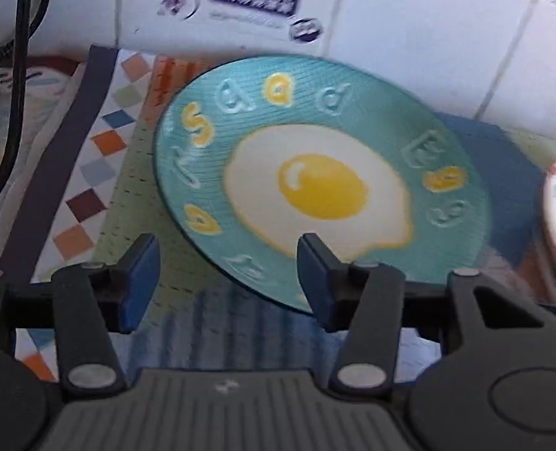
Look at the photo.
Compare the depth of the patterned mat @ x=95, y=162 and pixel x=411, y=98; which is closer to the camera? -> patterned mat @ x=95, y=162
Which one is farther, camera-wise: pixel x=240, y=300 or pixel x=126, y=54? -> pixel x=126, y=54
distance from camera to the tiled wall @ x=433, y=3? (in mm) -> 289
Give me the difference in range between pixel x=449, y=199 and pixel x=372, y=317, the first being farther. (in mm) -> 192
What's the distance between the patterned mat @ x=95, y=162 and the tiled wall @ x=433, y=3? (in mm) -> 253
